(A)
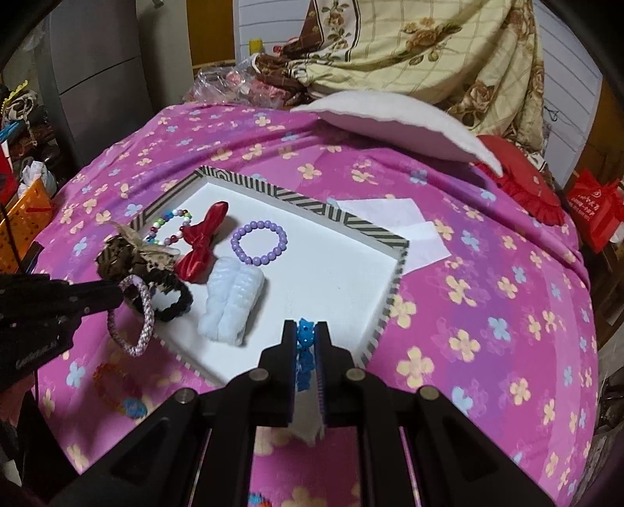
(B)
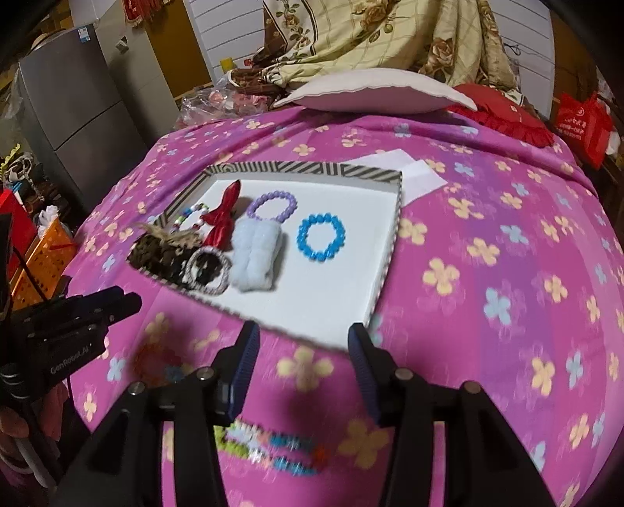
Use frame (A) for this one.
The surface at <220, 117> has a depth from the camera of 583 millimetres.
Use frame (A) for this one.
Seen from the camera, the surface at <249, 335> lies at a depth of 223 millimetres.
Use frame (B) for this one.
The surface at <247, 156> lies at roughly 432 millimetres from the camera.
